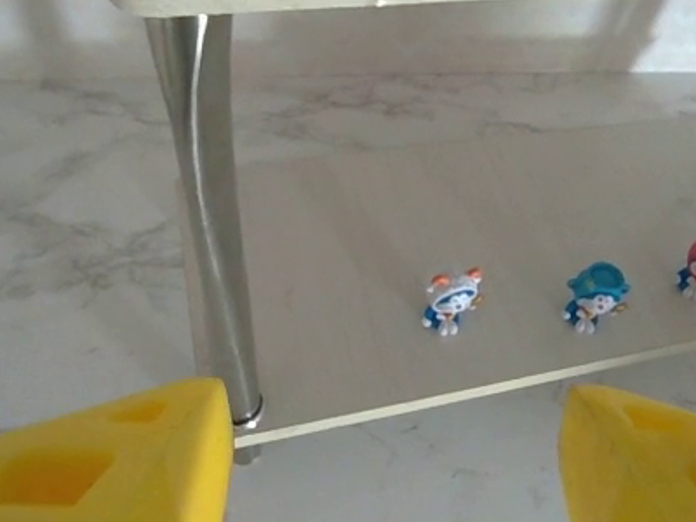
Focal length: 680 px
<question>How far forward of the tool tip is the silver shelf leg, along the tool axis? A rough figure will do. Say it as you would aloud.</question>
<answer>fourteen centimetres</answer>
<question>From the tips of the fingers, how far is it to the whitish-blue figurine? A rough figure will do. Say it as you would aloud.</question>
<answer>thirty-one centimetres</answer>
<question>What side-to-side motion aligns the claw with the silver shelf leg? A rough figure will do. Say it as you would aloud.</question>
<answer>left: seven centimetres</answer>
